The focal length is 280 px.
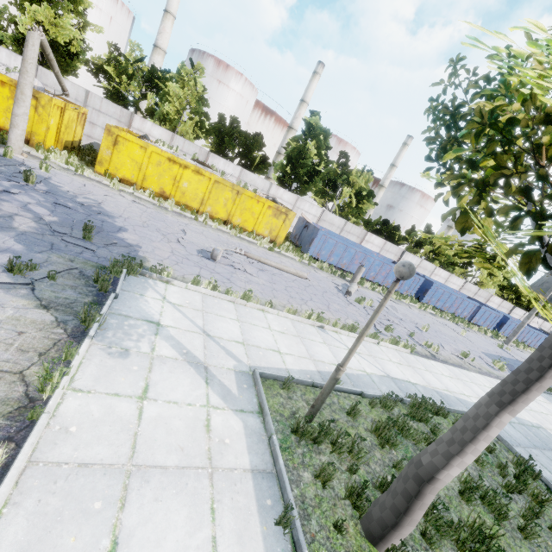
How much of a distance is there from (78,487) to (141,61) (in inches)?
1150

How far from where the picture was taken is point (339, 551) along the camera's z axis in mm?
3465

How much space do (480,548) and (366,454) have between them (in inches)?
87.3

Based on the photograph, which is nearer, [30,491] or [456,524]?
[30,491]

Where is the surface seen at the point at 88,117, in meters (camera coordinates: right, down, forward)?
(-13.32, -11.24, 19.59)

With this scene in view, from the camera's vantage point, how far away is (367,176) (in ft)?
97.7

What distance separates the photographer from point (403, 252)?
104 feet

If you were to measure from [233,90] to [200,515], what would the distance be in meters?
55.2

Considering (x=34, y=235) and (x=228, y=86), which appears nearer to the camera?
(x=34, y=235)

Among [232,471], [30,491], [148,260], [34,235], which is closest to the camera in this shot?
[30,491]

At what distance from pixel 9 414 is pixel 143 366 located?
1.71m

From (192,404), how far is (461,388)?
10.8 metres

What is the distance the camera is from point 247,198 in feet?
57.8

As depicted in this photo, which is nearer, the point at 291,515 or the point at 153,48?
the point at 291,515

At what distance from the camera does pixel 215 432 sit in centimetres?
418

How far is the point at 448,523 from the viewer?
4191 mm

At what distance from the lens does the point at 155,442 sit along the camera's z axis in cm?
364

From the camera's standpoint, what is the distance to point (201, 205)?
670 inches

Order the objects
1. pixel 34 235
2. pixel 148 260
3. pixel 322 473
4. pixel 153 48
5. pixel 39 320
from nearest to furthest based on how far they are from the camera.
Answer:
pixel 322 473 < pixel 39 320 < pixel 34 235 < pixel 148 260 < pixel 153 48

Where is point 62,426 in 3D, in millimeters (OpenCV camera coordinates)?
(-2573, 1814, 3326)

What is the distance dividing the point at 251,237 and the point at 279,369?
1197cm

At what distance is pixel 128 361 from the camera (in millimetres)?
4637

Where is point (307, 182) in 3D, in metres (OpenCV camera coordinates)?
(3.15, -9.35, 27.58)
